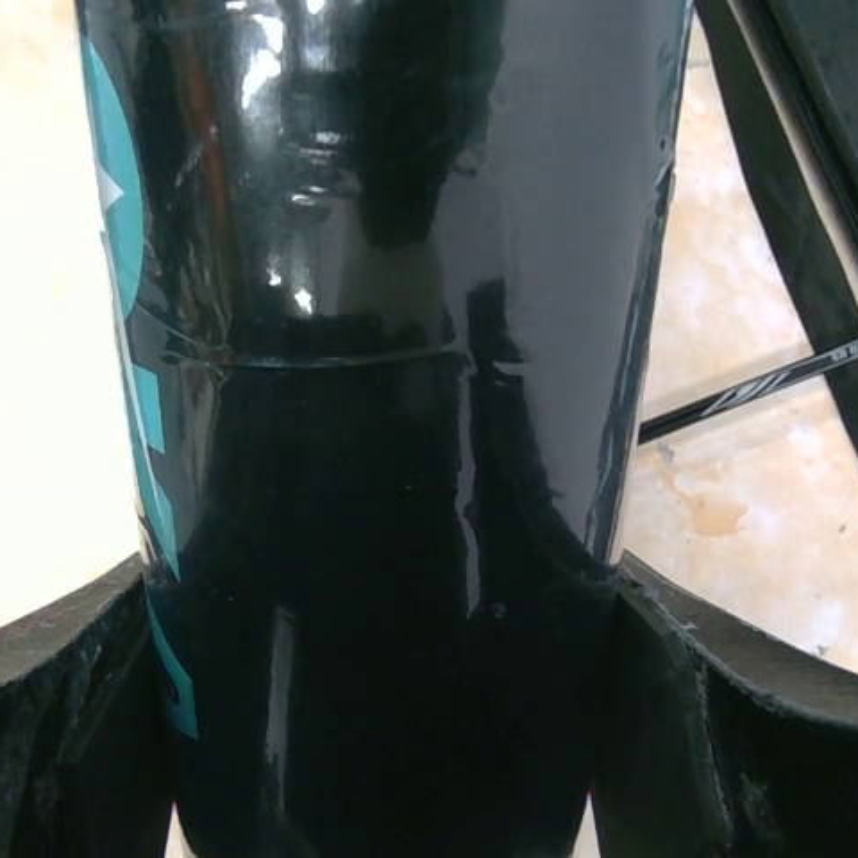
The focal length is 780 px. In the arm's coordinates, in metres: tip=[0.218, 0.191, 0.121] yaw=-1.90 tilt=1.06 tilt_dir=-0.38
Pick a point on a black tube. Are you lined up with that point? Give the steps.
Black tube: pixel (385, 161)
Going straight down, the gripper lands at: (389, 540)
Gap right in the picture ≈ -0.008 m
Gap up in the picture ≈ 0.025 m
Picture right, in the arm's axes = (cos(yaw), sin(yaw)) = (cos(-1.90), sin(-1.90)) = (-0.323, -0.946)
Picture up, in the arm's axes = (-sin(yaw), cos(yaw)) = (0.946, -0.323)
Move = gap right × picture right + gap up × picture up = -0.008 × (-0.323, -0.946) + 0.025 × (0.946, -0.323) = (0.026, -0.001) m
Goal = tip + move = (0.218, 0.191) + (0.026, -0.001) = (0.244, 0.190) m
Distance to move = √(0.026² + (-0.001)²) = 0.026 m
Lined up (within 0.02 m)? 0.026 ≥ 0.02, so no
